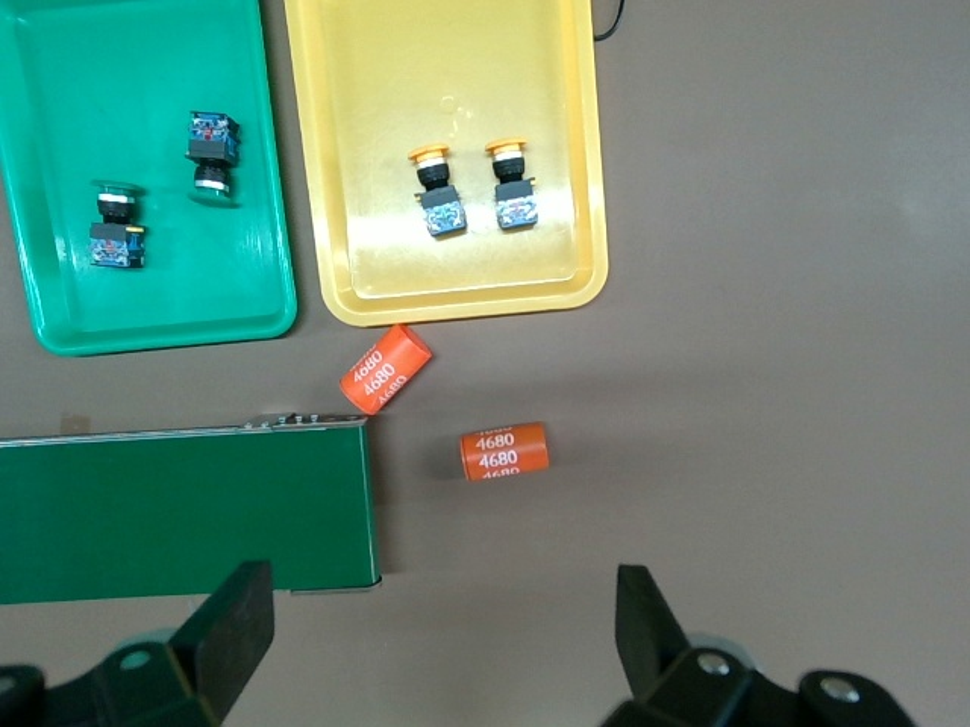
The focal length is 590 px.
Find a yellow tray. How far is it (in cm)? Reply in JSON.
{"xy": [455, 294], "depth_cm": 56.2}
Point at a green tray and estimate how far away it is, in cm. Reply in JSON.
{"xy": [152, 317], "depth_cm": 57.0}
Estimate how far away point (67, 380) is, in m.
0.579
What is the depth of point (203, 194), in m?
0.529
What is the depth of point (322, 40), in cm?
53.2
